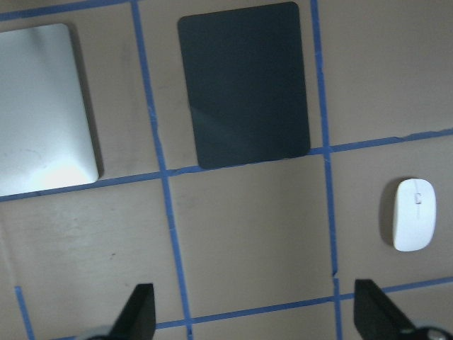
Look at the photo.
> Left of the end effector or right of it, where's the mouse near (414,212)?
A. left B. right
B
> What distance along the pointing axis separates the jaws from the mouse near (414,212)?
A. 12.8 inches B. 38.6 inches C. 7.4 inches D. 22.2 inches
A
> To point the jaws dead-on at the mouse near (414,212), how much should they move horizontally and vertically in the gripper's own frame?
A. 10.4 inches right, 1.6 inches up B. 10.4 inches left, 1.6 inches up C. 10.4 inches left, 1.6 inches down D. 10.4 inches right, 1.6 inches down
D
